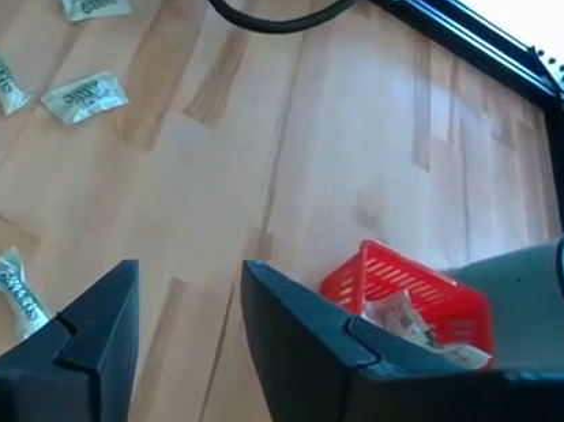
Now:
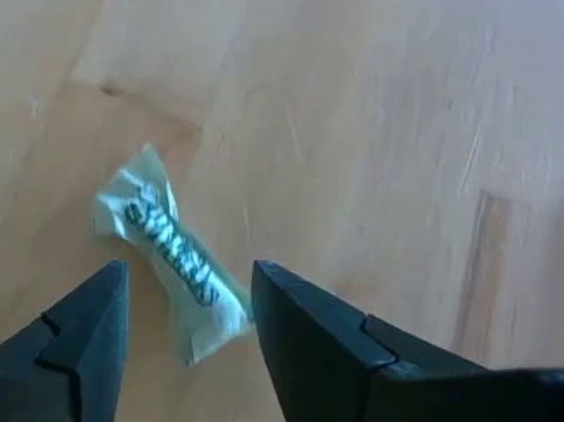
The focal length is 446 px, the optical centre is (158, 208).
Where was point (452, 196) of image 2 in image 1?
[159, 280]
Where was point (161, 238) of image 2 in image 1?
[14, 289]
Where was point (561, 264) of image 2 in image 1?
[204, 314]
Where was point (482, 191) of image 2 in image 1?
[174, 278]
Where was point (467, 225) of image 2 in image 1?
[164, 293]
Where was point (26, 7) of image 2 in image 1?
out of view
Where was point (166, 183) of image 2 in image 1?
[21, 265]
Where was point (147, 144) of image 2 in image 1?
[14, 246]
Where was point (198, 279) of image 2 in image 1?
[29, 309]
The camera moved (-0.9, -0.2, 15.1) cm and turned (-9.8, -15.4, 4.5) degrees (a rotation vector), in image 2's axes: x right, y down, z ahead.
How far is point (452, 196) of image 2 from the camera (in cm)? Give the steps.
Same point in image 1: (159, 280)
Lens distortion: small
Corrected for the turn = (159, 280) rotated by (9.8, 15.4, -4.5) degrees = (284, 199)
Disparity in x = 284 - 452 = -168 px
Pixels from centre = 284 - 158 = 126 px
Depth = (focal length * move right - pixels from centre * move ahead) / disparity = (446 * (-0.9) - 126 * 15.1) / (-168) = (-401.4 - 1902.6) / (-168) = -2304 / (-168) = 13.7 cm
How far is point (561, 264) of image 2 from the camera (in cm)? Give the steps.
Same point in image 1: (204, 314)
Lens distortion: too large to triangulate
Depth by eye: about 13.3 cm
